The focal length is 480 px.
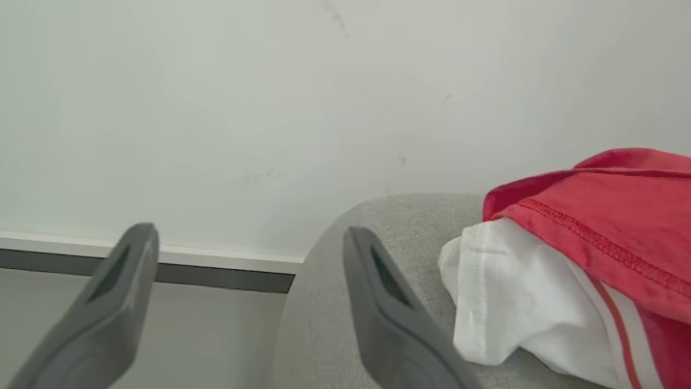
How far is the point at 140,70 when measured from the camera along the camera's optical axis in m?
0.542

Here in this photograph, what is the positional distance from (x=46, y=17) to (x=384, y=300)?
0.579 m

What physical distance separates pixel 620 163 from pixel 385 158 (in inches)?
15.39

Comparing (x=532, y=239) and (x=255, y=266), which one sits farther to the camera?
(x=255, y=266)

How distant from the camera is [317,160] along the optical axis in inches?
25.24

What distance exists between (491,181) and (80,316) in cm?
67.2

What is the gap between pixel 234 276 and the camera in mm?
715

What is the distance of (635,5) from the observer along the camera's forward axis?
0.602 meters

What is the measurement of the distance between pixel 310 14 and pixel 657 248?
43.6 cm

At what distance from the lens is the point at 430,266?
1.060ft

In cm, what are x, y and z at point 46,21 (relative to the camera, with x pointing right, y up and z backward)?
(-34.2, 20.2, -49.5)

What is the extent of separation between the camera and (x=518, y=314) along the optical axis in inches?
9.34

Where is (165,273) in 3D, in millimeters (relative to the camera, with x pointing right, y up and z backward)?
(-276, -122, -693)

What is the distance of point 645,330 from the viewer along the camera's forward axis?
213 mm

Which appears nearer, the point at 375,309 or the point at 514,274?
the point at 375,309

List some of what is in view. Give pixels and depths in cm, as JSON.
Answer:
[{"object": "red-and-white garment", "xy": [683, 278], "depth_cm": 20.3}]

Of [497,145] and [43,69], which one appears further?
[497,145]

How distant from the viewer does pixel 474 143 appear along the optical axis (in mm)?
666
